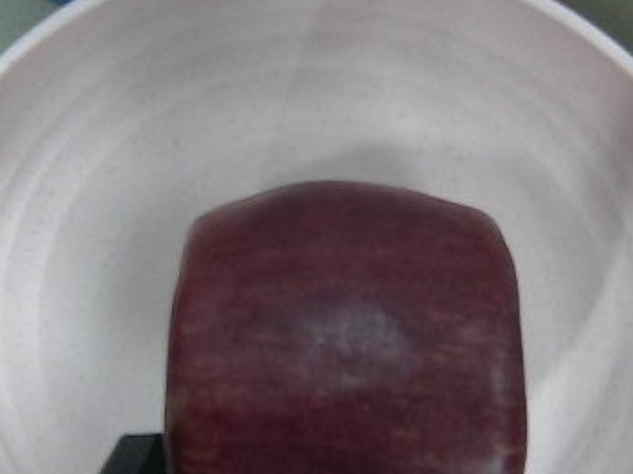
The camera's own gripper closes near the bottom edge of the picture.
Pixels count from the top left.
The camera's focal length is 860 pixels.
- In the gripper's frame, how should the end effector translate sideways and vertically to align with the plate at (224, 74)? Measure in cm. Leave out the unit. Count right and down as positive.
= [-4.1, -7.0]
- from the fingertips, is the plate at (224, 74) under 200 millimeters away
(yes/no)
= Yes.
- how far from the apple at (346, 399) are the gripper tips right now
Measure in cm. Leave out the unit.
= 3.3
